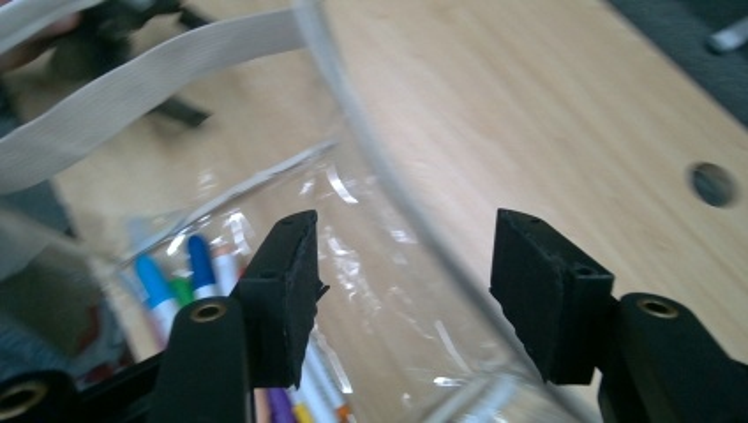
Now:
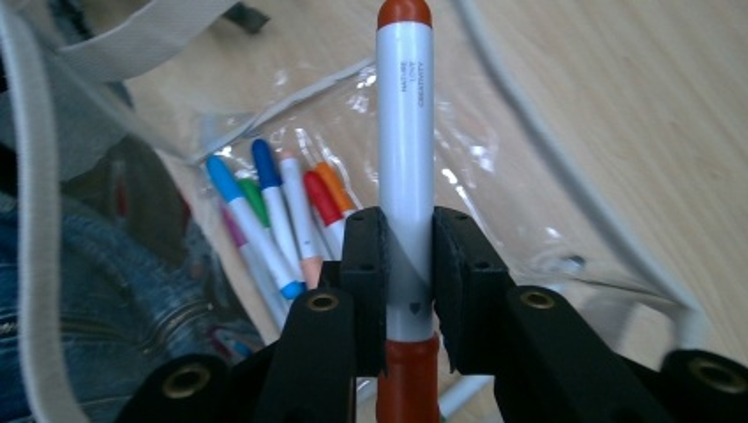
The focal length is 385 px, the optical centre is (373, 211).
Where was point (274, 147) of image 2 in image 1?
[209, 243]
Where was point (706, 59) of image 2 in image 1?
[633, 137]
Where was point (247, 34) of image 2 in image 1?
[190, 129]
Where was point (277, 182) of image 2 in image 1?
[212, 281]
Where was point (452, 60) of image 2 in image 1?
[395, 147]
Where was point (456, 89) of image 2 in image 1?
[400, 174]
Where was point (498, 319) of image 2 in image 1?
on the gripper
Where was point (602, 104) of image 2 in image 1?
[544, 183]
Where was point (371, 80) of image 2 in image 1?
[314, 169]
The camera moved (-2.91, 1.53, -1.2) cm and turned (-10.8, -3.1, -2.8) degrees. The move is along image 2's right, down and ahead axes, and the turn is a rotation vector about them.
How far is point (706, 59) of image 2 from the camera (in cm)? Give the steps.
Same point in image 1: (633, 137)
Lens distortion: small
With the camera's turn undone = (633, 137) rotated by (10.8, 3.1, 2.8) degrees = (686, 68)
Parallax in x = 686 - 706 = -20 px
Pixels from centre = 686 - 373 = 313 px
Depth = (focal length × move right - pixels from centre × move ahead) / parallax = (385 × (-2.91) - 313 × (-1.2)) / (-20) = (-1120.35 - (-375.6)) / (-20) = -744.75 / (-20) = 37.2 cm
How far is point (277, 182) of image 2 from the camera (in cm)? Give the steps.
Same point in image 1: (212, 281)
Lens distortion: small
With the camera's turn undone = (212, 281) rotated by (10.8, 3.1, 2.8) degrees = (237, 200)
Parallax in x = 237 - 277 = -40 px
Pixels from centre = 237 - 373 = -136 px
Depth = (focal length × move right - pixels from centre × move ahead) / parallax = (385 × (-2.91) - (-136) × (-1.2)) / (-40) = (-1120.35 - 163.2) / (-40) = -1283.55 / (-40) = 32.1 cm
